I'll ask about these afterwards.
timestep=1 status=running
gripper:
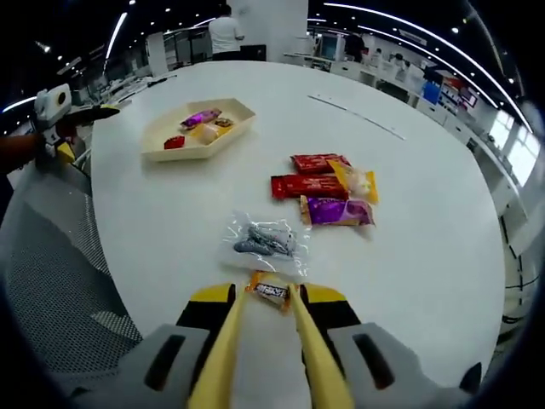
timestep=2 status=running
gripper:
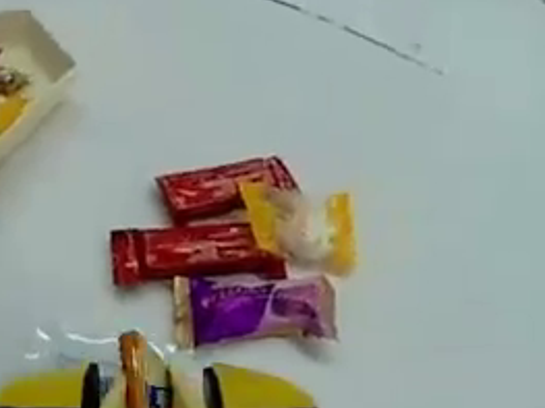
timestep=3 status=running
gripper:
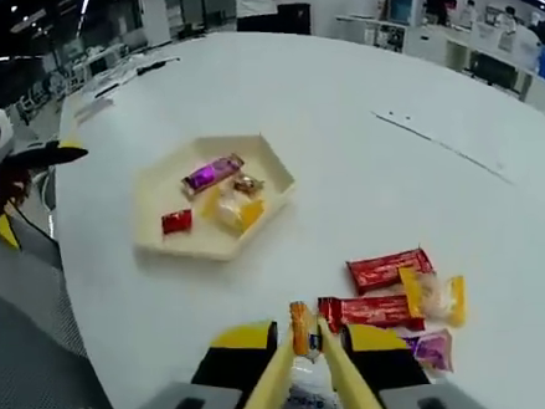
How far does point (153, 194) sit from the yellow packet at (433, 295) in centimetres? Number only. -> 35.3
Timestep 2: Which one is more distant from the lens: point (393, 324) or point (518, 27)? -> point (518, 27)
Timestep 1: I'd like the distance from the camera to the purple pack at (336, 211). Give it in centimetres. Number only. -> 17.6
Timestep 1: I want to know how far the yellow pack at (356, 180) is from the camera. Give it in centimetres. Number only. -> 20.0
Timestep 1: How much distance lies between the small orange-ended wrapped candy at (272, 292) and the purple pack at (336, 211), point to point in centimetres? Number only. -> 10.2
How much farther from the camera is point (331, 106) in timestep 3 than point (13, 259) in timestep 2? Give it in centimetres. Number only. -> 27.8
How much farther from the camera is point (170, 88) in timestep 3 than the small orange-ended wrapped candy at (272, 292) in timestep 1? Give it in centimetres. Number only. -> 56.5
